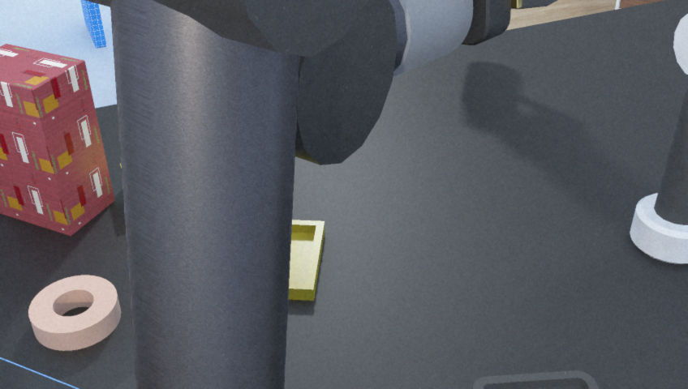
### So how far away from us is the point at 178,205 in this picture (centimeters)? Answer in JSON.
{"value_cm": 28.2}

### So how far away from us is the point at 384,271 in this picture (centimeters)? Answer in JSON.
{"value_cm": 67.4}

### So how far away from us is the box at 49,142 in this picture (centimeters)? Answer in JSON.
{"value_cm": 66.5}

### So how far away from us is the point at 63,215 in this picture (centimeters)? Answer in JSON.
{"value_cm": 70.7}

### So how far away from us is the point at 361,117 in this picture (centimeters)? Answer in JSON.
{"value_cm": 39.0}

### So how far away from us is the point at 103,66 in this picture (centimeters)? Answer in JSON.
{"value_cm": 251.6}

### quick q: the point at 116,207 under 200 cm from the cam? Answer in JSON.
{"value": true}

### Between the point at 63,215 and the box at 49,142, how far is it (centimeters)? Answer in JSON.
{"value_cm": 7.8}

